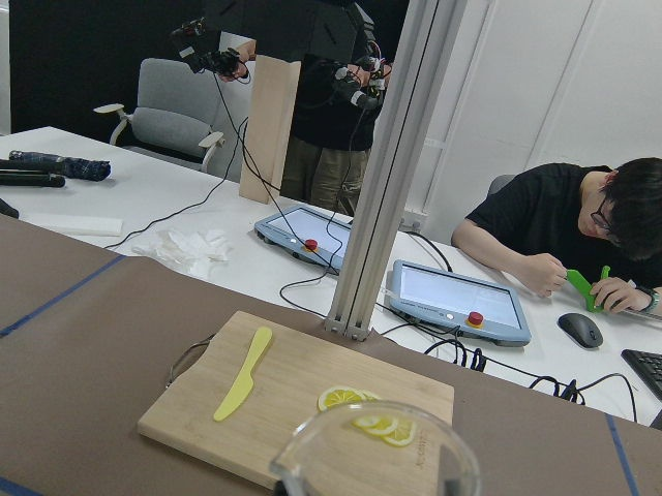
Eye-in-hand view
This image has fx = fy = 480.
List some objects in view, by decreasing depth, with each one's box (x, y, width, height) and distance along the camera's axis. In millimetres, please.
- gray office chair: [94, 59, 130, 114], 2447 mm
- black computer mouse: [558, 313, 45, 35], 1067 mm
- white crumpled tissue: [132, 229, 100, 51], 987 mm
- wooden cutting board: [138, 312, 316, 176], 607 mm
- lemon slice: [318, 385, 48, 26], 588 mm
- yellow knife: [213, 327, 59, 95], 573 mm

